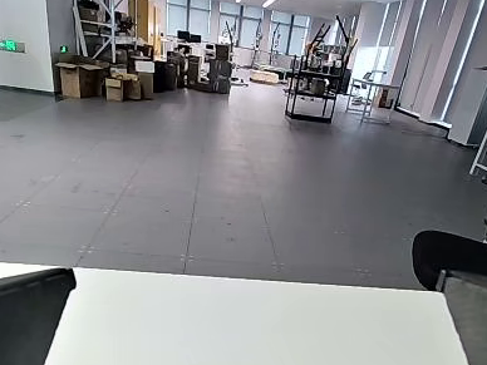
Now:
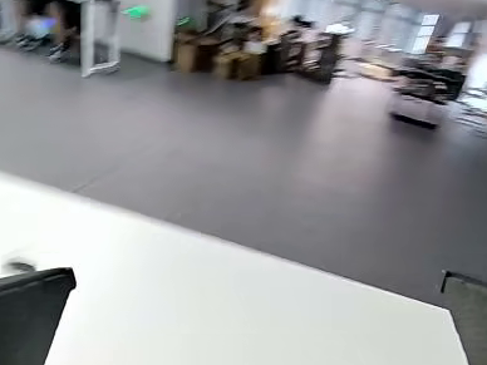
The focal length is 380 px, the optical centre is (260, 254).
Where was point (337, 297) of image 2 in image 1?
[246, 297]
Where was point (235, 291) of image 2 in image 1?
[144, 313]
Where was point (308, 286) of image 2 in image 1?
[217, 293]
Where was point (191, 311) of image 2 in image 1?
[99, 343]
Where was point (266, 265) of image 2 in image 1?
[174, 281]
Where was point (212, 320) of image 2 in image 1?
[123, 347]
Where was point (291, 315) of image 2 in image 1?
[204, 323]
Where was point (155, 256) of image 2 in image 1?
hidden
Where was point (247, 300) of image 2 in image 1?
[158, 319]
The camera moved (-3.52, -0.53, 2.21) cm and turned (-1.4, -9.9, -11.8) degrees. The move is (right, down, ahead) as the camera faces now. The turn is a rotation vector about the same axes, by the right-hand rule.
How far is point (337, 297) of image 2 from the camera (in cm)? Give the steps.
Same point in image 1: (246, 297)
Lens distortion: small
With the camera's turn undone = (246, 297) rotated by (1.4, 9.9, 11.8) degrees = (304, 291)
Parallax in x = 304 - 337 = -33 px
Pixels from centre = 304 - 260 = 44 px
Depth = (focal length * move right - pixels from centre * move ahead) / parallax = (380 * (-3.52) - 44 * 2.21) / (-33) = (-1337.6 - 97.24) / (-33) = -1434.84 / (-33) = 43.5 cm
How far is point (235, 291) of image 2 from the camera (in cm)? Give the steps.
Same point in image 1: (144, 313)
Lens distortion: small
With the camera's turn undone = (144, 313) rotated by (1.4, 9.9, 11.8) degrees = (204, 284)
Parallax in x = 204 - 235 = -31 px
Pixels from centre = 204 - 260 = -56 px
Depth = (focal length * move right - pixels from centre * move ahead) / parallax = (380 * (-3.52) - (-56) * 2.21) / (-31) = (-1337.6 - (-123.76)) / (-31) = -1213.84 / (-31) = 39.2 cm
